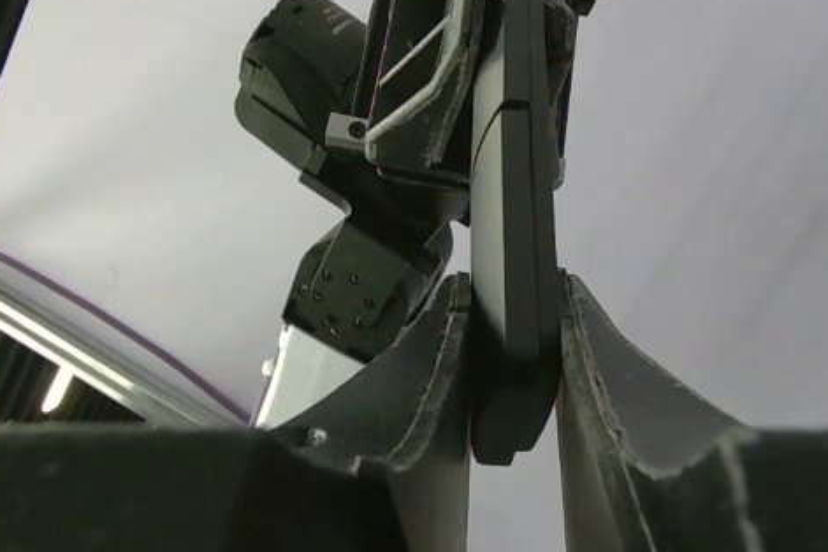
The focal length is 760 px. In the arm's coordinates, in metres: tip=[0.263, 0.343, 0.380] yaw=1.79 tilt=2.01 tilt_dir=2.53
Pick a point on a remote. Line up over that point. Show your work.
Remote: pixel (512, 201)
Going straight down, the gripper lands: below the picture
Gap right in the picture ≈ 0.014 m
Gap up in the picture ≈ -0.014 m (measured in the arm's xy plane; from this camera angle, the point appears above the landing spot)
Picture right, in the arm's axes = (cos(yaw), sin(yaw)) = (cos(1.79), sin(1.79)) = (-0.217, 0.976)
Picture up, in the arm's axes = (-sin(yaw), cos(yaw)) = (-0.976, -0.217)
Move = gap right × picture right + gap up × picture up = 0.014 × (-0.217, 0.976) + (-0.014) × (-0.976, -0.217) = (0.011, 0.017) m
Goal = tip + move = (0.263, 0.343) + (0.011, 0.017) = (0.274, 0.360) m
Distance to move = √(0.011² + 0.017²) = 0.02025 m
Lined up before the move (within 0.02 m)? 0.02025 ≥ 0.02, so no
